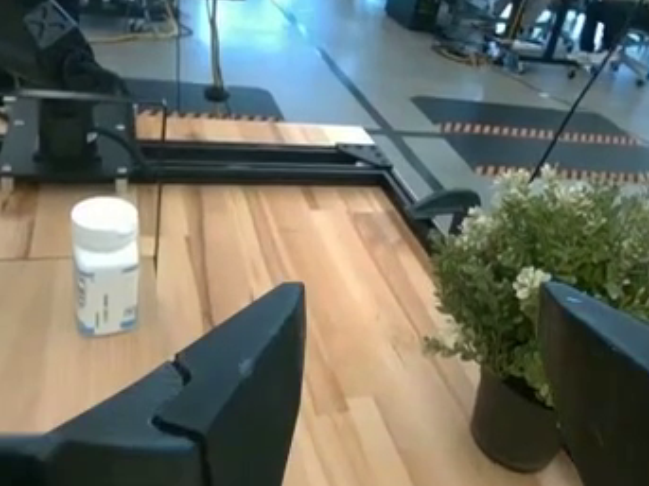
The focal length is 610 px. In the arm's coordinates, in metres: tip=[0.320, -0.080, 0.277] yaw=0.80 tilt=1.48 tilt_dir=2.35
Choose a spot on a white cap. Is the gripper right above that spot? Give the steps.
White cap: at (103, 214)
Spot straight below the gripper: below the picture
Offset right in the picture: about -0.160 m
Offset up in the picture: about 0.259 m
Picture right, in the arm's axes = (cos(yaw), sin(yaw)) = (cos(0.80), sin(0.80)) = (0.697, 0.717)
Picture up, in the arm's axes = (-sin(yaw), cos(yaw)) = (-0.717, 0.697)
Move = offset right * picture right + offset up * picture up = -0.160 * (0.697, 0.717) + 0.259 * (-0.717, 0.697) = (-0.297, 0.066) m
Target = tip + move = (0.320, -0.080) + (-0.297, 0.066) = (0.023, -0.014) m
Distance to move = sqrt((-0.297)^2 + 0.066^2) = 0.304 m
Lined up (within 0.02 m)? 0.304 >= 0.02, so no
